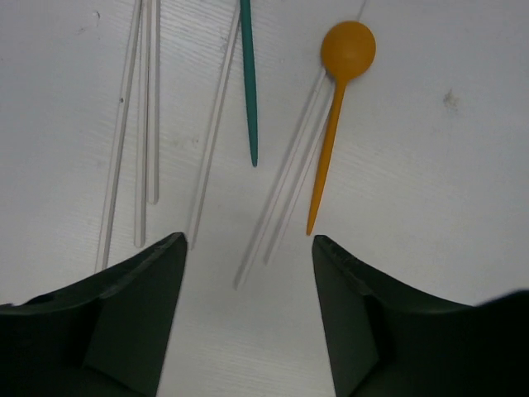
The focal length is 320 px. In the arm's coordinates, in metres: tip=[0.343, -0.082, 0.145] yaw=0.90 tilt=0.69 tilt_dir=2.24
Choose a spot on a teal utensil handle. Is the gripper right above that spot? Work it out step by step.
Teal utensil handle: at (249, 91)
Spot straight below the gripper: (226, 192)
Gap right in the picture ~ 0.018 m
Gap up in the picture ~ 0.080 m
Picture right, in the arm's axes = (cos(yaw), sin(yaw)) = (cos(0.90), sin(0.90)) = (0.622, 0.783)
Picture up, in the arm's axes = (-sin(yaw), cos(yaw)) = (-0.783, 0.622)
Move = gap right * picture right + gap up * picture up = 0.018 * (0.622, 0.783) + 0.080 * (-0.783, 0.622) = (-0.051, 0.064) m
New position = tip + move = (0.343, -0.082) + (-0.051, 0.064) = (0.292, -0.018) m
Length of the move = sqrt((-0.051)**2 + 0.064**2) = 0.082 m
Lined up (within 0.02 m)? 0.082 >= 0.02, so no
